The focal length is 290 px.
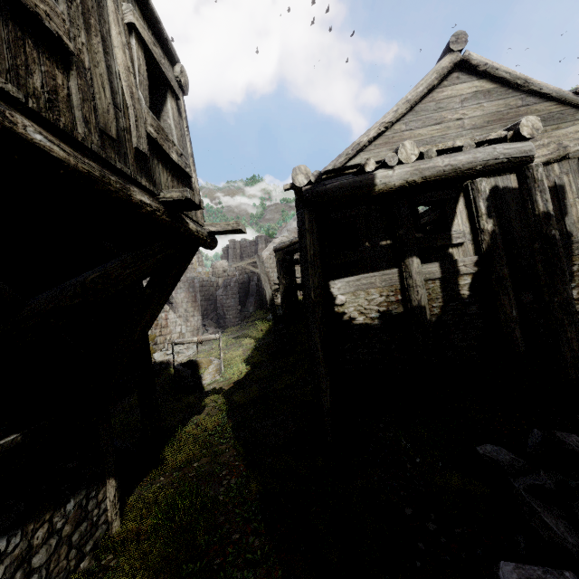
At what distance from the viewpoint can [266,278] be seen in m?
13.8

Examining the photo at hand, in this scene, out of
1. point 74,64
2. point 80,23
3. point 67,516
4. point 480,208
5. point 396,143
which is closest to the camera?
point 74,64

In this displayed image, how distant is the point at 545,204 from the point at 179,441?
9964 millimetres

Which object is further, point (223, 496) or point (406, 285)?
point (406, 285)

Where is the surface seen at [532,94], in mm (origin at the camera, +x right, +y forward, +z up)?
(6385, 7609, 5124)

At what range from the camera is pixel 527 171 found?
5.62 meters

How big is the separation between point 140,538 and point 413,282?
7617mm

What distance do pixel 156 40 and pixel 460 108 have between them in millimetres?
7582

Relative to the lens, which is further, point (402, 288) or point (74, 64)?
point (402, 288)

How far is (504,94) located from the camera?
7668mm

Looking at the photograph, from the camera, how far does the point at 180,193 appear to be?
3201 mm

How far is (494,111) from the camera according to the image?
7738mm

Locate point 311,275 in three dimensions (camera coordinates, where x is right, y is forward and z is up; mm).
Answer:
(451, 5895, 286)

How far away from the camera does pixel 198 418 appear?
361 inches

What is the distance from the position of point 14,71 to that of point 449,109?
9.25m

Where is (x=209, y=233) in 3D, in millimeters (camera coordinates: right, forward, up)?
(-1363, 4930, 947)

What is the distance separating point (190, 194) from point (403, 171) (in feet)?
14.6

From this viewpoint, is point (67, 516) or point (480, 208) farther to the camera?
point (480, 208)

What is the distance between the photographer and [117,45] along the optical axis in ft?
9.50

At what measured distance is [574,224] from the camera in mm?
7438

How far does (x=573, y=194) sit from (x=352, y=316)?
6442mm

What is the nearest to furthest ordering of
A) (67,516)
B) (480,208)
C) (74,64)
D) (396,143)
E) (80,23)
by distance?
(74,64), (80,23), (67,516), (480,208), (396,143)

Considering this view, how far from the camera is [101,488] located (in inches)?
191
